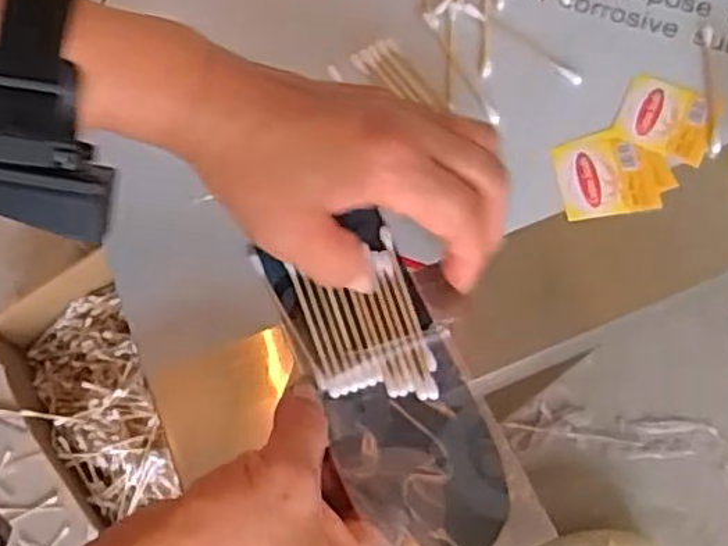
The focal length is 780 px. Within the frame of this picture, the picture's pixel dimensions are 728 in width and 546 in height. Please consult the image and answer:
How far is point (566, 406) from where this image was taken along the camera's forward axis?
0.784m

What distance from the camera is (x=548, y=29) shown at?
1.315 feet

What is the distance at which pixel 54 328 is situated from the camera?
2.660 feet

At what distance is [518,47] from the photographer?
397 millimetres

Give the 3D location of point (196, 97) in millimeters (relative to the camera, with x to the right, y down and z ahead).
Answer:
(-59, -62, 276)

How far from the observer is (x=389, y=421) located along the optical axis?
322 mm

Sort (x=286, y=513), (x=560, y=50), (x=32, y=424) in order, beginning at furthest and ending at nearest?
(x=32, y=424) → (x=560, y=50) → (x=286, y=513)

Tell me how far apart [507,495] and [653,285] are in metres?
0.124

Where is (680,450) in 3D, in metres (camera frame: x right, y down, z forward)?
(0.310, 0.175, 0.763)

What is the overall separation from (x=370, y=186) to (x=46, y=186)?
0.126 m

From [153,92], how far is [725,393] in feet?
2.294

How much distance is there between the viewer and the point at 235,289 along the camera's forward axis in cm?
34.9

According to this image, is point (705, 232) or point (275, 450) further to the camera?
point (705, 232)

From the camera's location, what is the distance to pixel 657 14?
0.402 m

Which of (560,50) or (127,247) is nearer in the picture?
(127,247)

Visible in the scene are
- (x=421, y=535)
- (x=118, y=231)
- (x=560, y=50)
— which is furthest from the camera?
(x=560, y=50)

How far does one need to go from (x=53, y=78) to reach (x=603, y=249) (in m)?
0.241

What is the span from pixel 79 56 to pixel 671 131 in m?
0.265

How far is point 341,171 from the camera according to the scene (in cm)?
27.5

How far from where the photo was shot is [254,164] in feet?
0.913

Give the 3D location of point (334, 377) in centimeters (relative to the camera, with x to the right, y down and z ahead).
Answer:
(-1.3, 4.4, 33.0)

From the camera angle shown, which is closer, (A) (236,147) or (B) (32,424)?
(A) (236,147)

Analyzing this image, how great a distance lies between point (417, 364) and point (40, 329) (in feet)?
1.963
